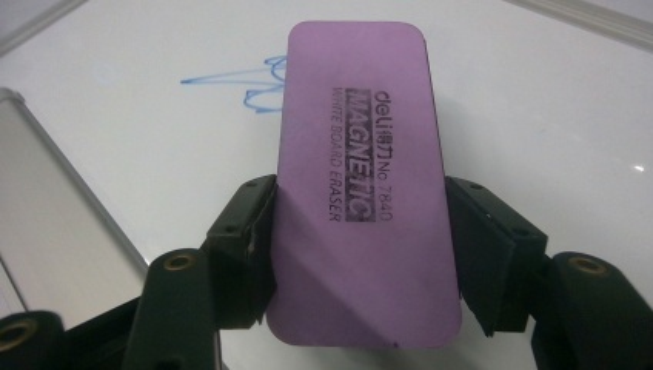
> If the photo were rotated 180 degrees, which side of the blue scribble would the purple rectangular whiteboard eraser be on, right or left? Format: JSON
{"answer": "left"}
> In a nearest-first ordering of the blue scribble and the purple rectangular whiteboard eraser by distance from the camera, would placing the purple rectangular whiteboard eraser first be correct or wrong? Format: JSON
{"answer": "correct"}
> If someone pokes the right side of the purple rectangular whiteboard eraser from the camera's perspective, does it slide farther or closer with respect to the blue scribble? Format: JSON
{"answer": "closer"}
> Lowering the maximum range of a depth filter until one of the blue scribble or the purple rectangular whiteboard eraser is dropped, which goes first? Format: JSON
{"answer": "the blue scribble"}
